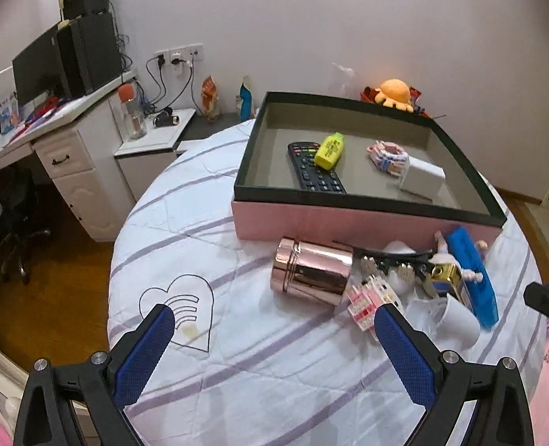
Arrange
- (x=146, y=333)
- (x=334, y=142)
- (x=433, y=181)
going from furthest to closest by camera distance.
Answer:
(x=334, y=142) → (x=433, y=181) → (x=146, y=333)

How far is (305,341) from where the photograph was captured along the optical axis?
15.7 cm

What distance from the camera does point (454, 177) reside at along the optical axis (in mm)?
270

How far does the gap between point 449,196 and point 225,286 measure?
30.5cm

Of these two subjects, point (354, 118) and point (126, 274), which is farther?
point (354, 118)

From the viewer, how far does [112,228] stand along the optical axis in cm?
100.1

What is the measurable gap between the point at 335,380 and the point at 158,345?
119mm

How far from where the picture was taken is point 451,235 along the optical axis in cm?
17.9

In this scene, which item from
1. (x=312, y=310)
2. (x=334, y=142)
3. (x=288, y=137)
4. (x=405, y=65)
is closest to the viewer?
(x=312, y=310)

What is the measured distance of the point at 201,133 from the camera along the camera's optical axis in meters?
0.998

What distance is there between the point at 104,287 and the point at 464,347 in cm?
126.5

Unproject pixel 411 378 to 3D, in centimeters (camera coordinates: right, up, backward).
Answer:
(5.0, -5.5, -6.4)

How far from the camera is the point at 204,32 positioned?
82.7cm

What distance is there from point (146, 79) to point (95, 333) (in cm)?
124.2

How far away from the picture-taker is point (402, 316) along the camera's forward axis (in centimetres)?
8.9

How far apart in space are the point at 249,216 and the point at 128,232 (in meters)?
0.136

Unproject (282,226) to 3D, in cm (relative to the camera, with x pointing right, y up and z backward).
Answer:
(0.7, -0.3, -20.3)

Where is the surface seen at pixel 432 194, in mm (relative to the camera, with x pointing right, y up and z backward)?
(193, 38, -252)

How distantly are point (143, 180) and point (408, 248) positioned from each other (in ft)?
3.605

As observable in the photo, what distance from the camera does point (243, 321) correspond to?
6.54 inches

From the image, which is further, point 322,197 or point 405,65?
point 405,65

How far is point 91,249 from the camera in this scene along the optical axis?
3.471 ft

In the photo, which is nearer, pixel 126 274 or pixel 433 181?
pixel 126 274
